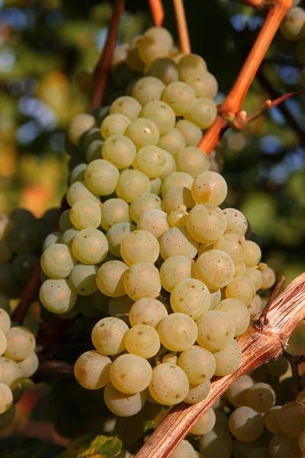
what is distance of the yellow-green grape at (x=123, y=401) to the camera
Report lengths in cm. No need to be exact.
roughly 29 centimeters
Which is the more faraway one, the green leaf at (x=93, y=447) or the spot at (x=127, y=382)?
the green leaf at (x=93, y=447)
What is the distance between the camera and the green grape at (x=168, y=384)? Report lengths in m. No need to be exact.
roughly 0.29 meters
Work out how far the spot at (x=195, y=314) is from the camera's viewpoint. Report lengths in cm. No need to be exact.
roughly 30 centimeters
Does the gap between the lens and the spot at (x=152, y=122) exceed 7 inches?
yep
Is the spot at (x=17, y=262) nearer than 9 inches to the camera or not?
nope
